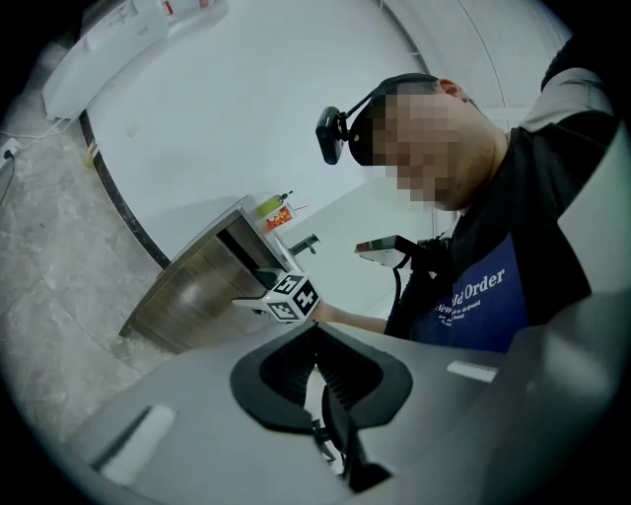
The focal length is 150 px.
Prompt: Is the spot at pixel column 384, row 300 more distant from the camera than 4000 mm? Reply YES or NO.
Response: NO.

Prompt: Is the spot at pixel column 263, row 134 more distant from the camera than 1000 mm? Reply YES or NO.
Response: NO.

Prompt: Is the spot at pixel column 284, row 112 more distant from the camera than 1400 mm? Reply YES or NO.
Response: NO.

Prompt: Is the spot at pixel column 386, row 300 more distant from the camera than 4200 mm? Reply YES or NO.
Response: NO.

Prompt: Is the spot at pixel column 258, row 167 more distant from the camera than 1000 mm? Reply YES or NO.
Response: NO.

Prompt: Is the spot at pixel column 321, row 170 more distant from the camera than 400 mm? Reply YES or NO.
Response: YES.

